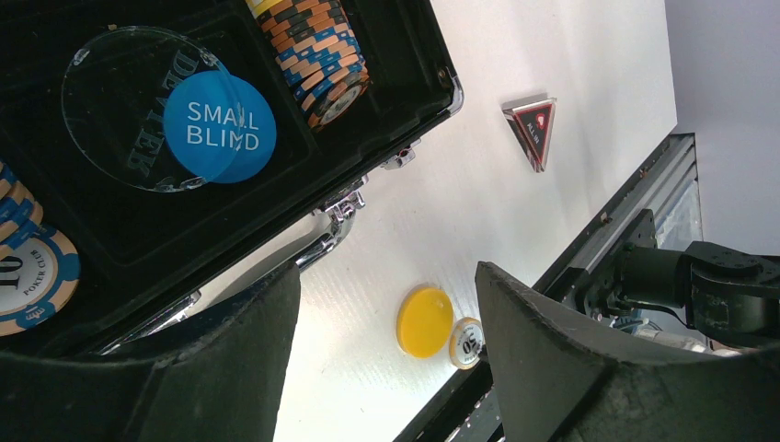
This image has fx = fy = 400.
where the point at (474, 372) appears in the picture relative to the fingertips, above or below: below
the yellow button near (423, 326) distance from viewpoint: 28 centimetres
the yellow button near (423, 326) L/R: right
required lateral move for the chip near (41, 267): left
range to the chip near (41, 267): 13 centimetres
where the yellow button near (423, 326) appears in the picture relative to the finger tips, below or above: below
